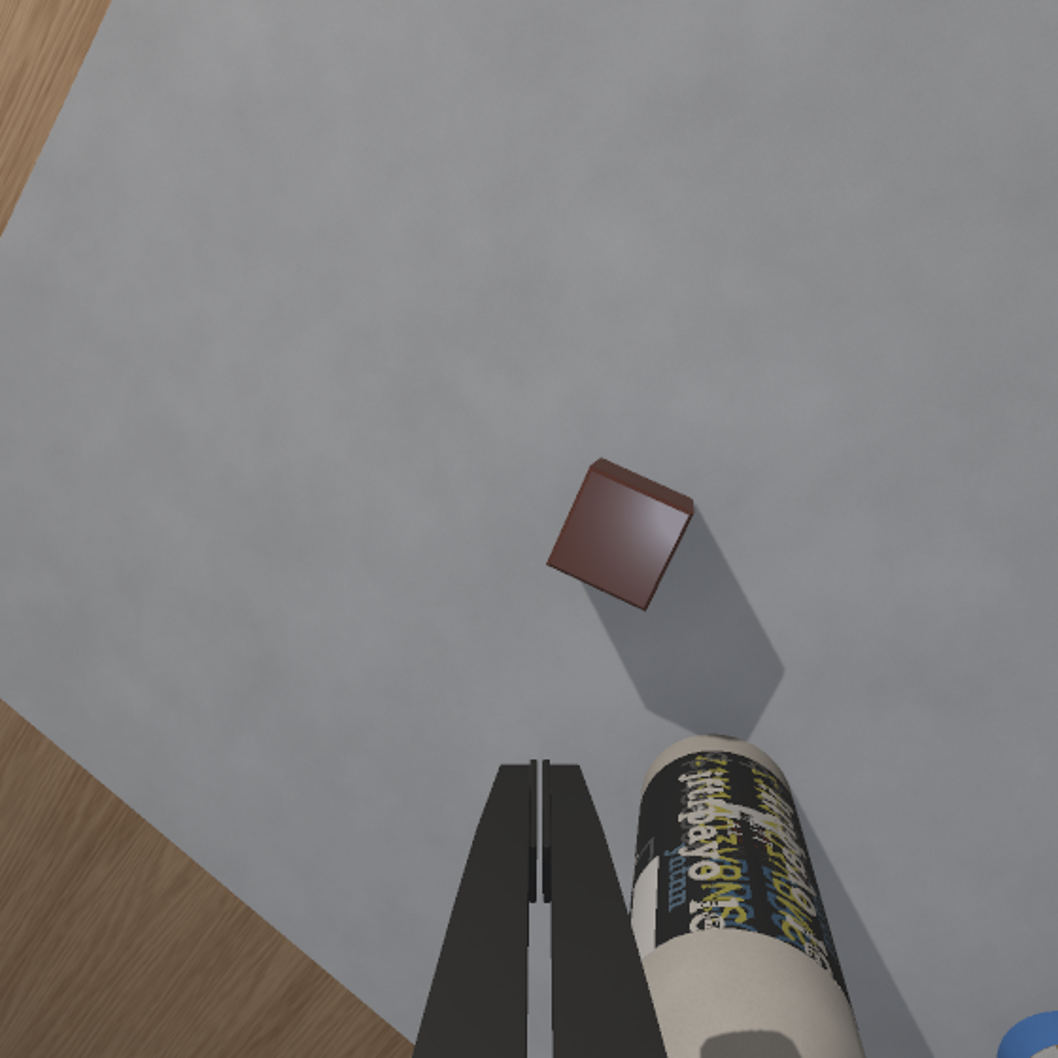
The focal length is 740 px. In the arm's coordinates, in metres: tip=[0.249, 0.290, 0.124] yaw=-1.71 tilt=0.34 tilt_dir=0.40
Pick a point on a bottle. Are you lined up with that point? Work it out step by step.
Bottle: at (733, 911)
Spot straight below the gripper: (611, 588)
Gap right in the image ~ 0.040 m
Gap up in the image ~ -0.070 m
Image right, in the arm's axes = (cos(yaw), sin(yaw)) = (cos(-1.71), sin(-1.71)) = (-0.139, -0.990)
Image up, in the arm's axes = (-sin(yaw), cos(yaw)) = (0.990, -0.139)
Move = gap right * image right + gap up * image up = 0.040 * (-0.139, -0.990) + (-0.070) * (0.990, -0.139) = (-0.075, -0.030) m
Goal = tip + move = (0.249, 0.290) + (-0.075, -0.030) = (0.174, 0.260) m
Distance to move = sqrt((-0.075)**2 + (-0.030)**2) = 0.081 m
Lined up (within 0.02 m)? 0.081 >= 0.02, so no
